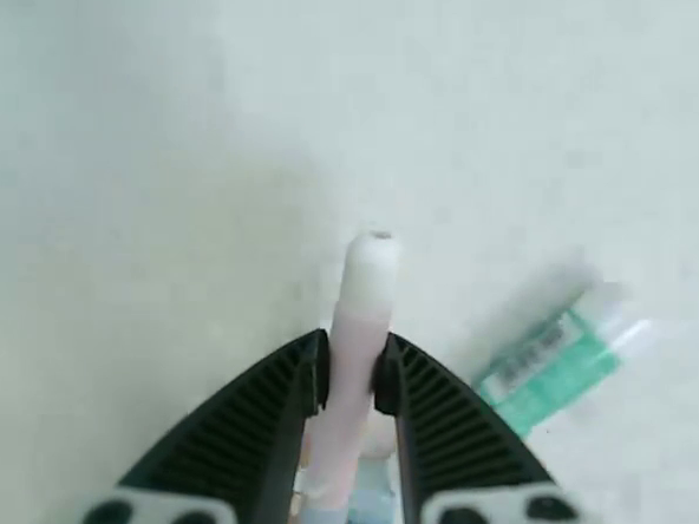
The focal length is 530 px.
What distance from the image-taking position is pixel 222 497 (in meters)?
0.082

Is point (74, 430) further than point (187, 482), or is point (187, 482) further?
point (74, 430)

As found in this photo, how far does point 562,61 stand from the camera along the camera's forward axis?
0.502ft

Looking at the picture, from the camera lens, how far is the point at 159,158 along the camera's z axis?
180mm

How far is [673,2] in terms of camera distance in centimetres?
14.5

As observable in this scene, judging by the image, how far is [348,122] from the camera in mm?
167

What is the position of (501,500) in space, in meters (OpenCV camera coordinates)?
(0.022, 0.034, 0.075)

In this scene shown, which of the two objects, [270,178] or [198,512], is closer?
[198,512]

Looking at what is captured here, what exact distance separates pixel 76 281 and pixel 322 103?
10.8 cm

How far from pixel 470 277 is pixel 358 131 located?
0.059 metres

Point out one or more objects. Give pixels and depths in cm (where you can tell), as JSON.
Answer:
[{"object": "pale pink pen", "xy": [365, 299], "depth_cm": 12.8}, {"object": "green marker", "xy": [546, 354]}]

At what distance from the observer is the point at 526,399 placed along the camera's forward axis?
0.530ft

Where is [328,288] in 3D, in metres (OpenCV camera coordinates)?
(-0.007, 0.009, 0.180)

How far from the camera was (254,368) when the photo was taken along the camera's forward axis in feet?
0.379

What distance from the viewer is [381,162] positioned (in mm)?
169

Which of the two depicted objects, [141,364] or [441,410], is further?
[141,364]

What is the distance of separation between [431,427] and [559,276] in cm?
9.1

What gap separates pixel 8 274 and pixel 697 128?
0.759 ft
